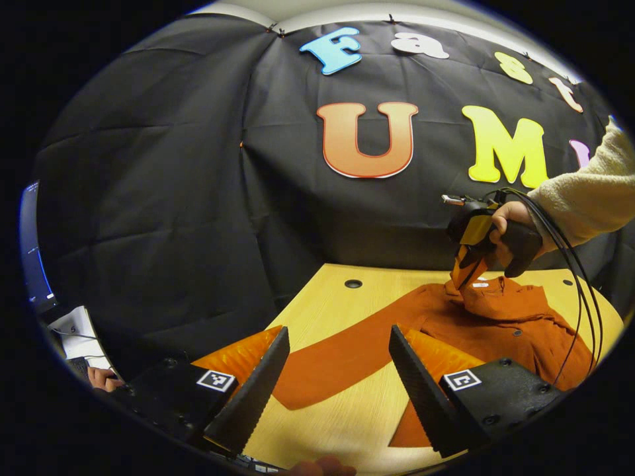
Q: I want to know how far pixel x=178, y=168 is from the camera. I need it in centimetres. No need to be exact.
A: 46
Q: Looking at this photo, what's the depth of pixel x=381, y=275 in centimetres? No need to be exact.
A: 60
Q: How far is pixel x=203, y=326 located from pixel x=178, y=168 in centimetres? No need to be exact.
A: 56
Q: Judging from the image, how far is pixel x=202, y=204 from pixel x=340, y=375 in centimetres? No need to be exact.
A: 57
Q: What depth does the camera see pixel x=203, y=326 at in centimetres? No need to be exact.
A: 58
